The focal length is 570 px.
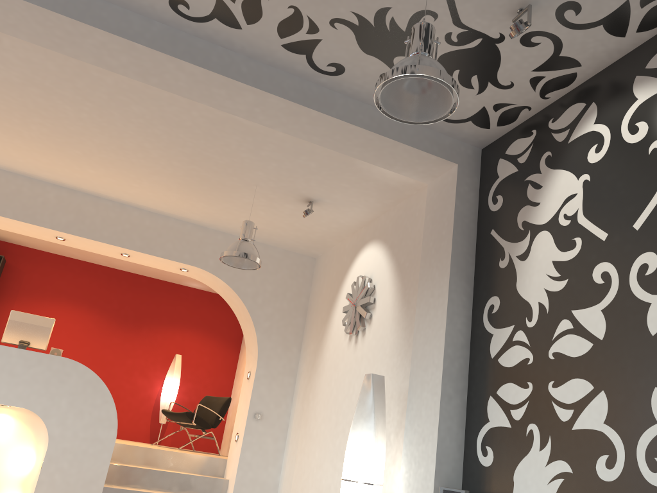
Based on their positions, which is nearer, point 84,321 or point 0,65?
point 0,65

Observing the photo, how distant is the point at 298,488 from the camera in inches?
227

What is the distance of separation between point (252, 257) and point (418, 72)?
9.81ft

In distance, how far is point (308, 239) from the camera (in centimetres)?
659

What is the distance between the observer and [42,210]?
19.8ft

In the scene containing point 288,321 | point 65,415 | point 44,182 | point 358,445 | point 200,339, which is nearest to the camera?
point 358,445

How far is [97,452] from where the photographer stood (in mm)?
5645

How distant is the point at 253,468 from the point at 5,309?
4673 millimetres

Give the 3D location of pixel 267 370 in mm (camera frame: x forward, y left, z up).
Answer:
(6556, 706, -1423)

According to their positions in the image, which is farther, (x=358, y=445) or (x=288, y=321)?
(x=288, y=321)

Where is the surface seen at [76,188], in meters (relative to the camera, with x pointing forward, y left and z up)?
(6.19, 2.75, 0.63)

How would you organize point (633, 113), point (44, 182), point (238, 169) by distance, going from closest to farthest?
point (633, 113) < point (238, 169) < point (44, 182)

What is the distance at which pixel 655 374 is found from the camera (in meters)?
2.50

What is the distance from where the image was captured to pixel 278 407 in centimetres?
649

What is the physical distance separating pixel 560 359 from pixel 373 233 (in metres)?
2.92

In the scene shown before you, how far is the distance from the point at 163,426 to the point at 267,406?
3096mm

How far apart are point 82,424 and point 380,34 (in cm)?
470

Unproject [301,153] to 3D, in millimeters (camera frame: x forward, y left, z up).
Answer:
(4747, 228, 779)

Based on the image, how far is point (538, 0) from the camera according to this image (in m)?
2.92

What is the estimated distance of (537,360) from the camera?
317 centimetres

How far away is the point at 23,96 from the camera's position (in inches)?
179

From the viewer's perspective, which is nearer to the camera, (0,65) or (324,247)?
(0,65)

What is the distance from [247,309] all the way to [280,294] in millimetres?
461
